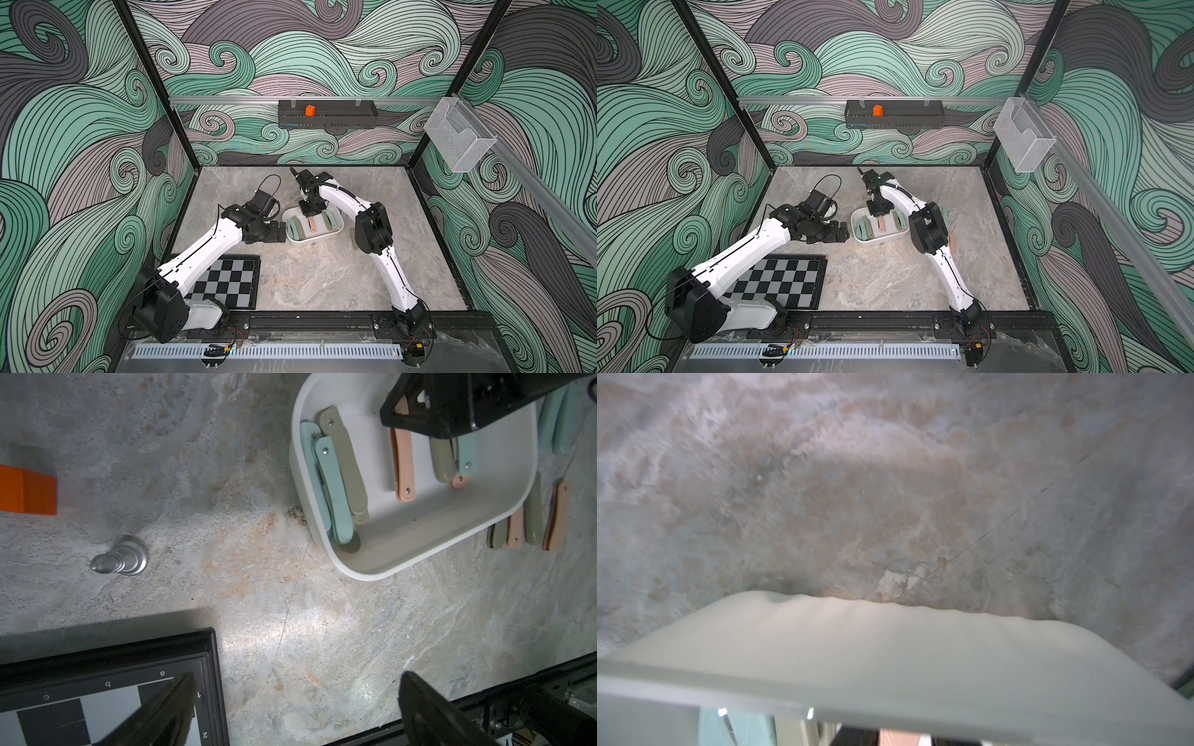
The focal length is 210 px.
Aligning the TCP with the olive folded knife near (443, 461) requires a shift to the right.
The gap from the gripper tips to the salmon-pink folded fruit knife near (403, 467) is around 0.22 m.
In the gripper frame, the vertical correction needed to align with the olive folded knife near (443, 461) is 0.08 m up.
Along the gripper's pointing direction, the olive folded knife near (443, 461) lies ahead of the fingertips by 0.20 m.
